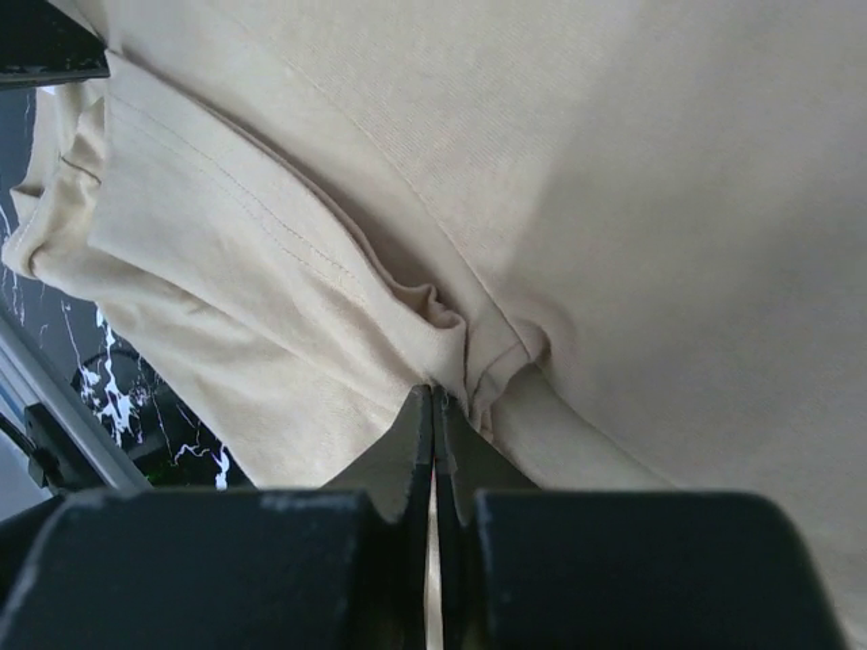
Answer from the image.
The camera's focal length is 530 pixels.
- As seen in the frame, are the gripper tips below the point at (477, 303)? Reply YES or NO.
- YES
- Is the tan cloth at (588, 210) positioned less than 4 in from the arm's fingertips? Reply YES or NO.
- YES
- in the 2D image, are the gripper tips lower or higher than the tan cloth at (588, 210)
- lower
